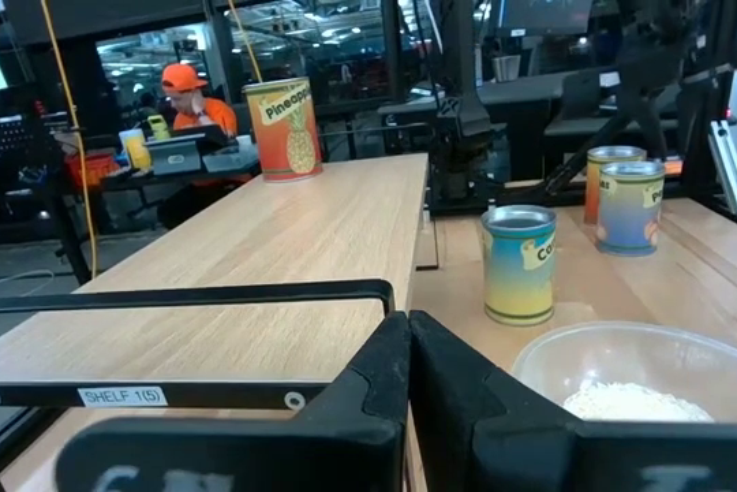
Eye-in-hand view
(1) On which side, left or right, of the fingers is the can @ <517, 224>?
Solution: It's right for the can @ <517, 224>.
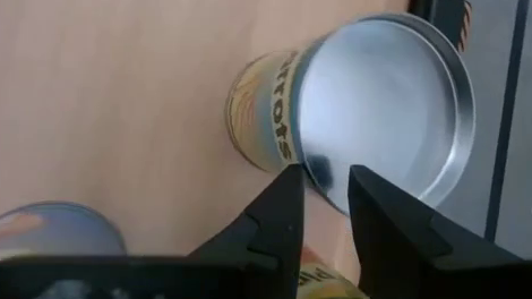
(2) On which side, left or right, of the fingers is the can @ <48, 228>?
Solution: It's left for the can @ <48, 228>.
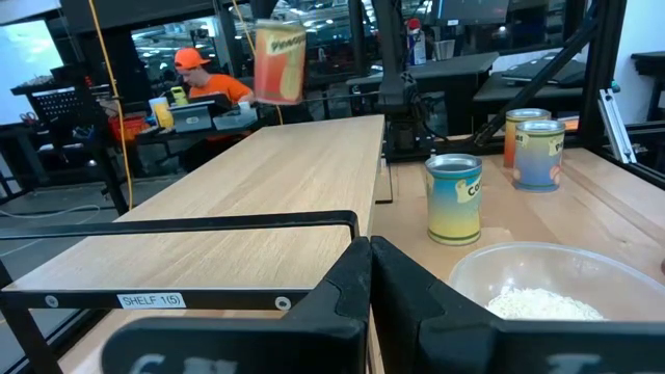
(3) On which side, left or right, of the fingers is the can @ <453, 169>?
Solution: It's right for the can @ <453, 169>.
